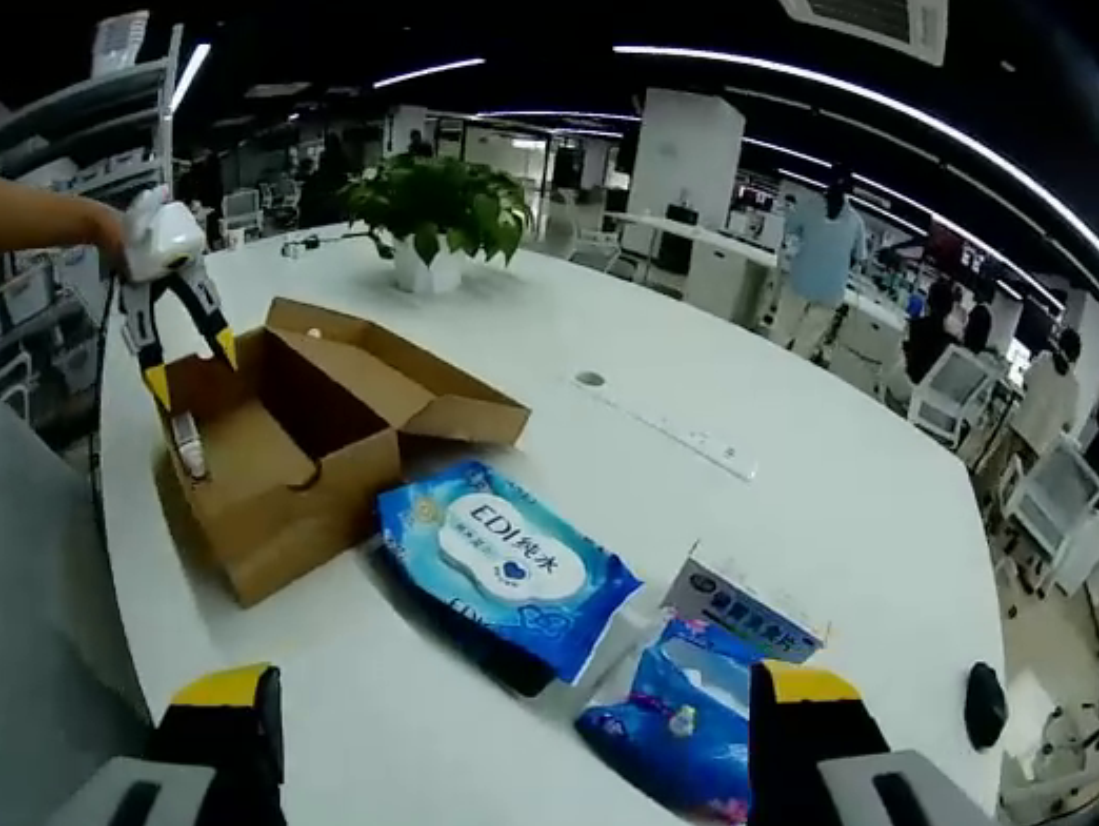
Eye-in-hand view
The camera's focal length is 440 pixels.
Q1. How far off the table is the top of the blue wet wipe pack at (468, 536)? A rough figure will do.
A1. approx. 5 cm

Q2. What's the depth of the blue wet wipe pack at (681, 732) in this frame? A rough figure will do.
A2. approx. 19 cm

